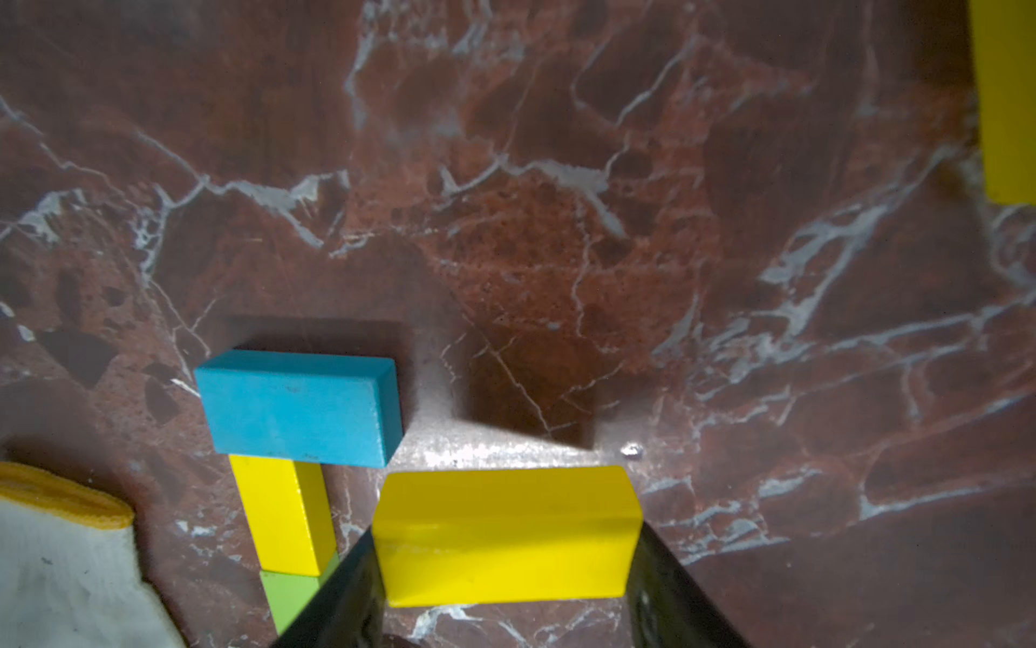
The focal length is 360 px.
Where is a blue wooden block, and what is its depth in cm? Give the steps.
Pixel: (289, 406)
Edge pixels: (202, 402), (400, 413)
Apparent size = √((400 − 202)² + (413 − 402)²) = 198 px
True size ≈ 6.2 cm
Distance = focal length × true size ÷ apparent size = 360 × 6.2 ÷ 198 = 11.3 cm
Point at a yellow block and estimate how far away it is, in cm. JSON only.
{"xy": [282, 491], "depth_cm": 12.5}
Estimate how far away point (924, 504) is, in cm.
11.2
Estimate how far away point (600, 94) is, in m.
0.09
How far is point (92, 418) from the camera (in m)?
0.14
